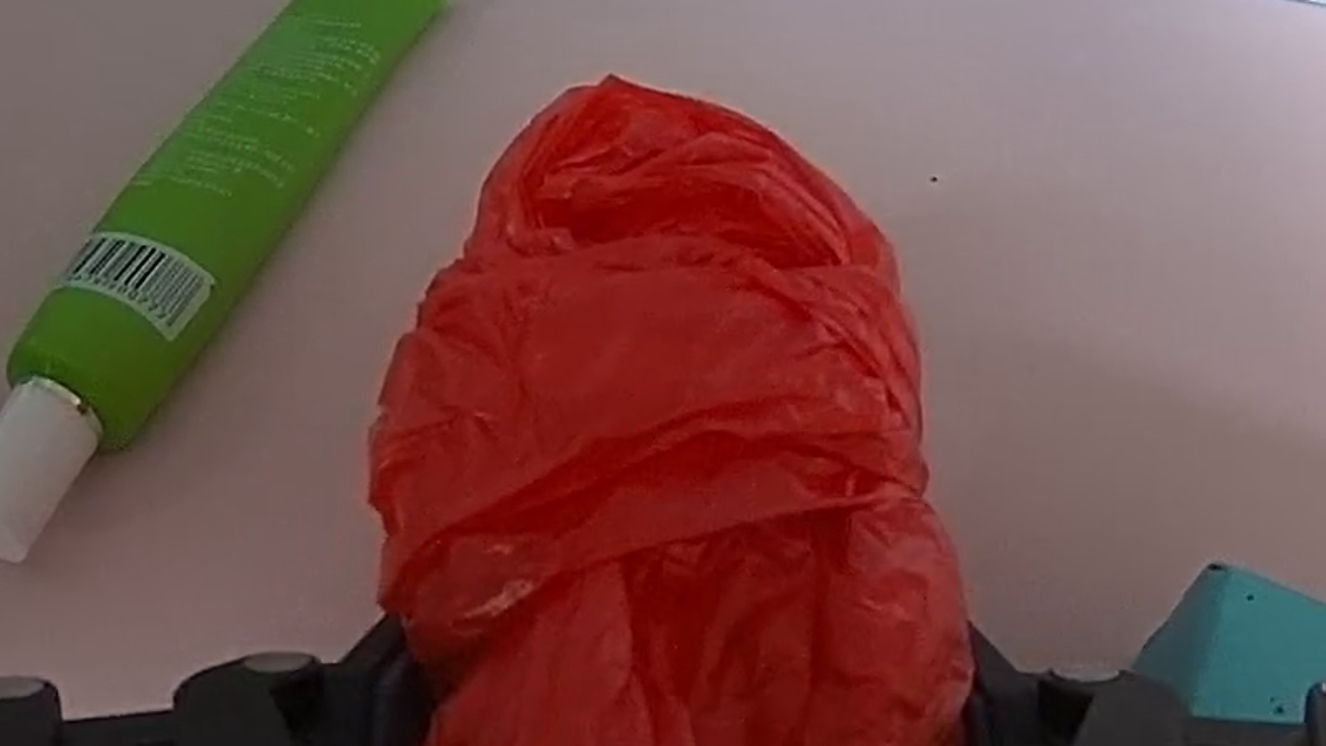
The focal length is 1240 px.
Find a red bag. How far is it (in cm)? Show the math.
Pixel: (670, 576)
Opposite edges: (385, 522), (947, 537)
Span in pixels = √((947 − 385)² + (537 − 522)²) = 562 px
True span ≈ 5.0 cm
Depth = focal length × true span ÷ span in pixels = 1240 × 5.0 ÷ 562 = 11.0 cm
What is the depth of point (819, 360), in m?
0.112
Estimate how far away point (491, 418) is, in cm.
11.1
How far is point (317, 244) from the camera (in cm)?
21.6
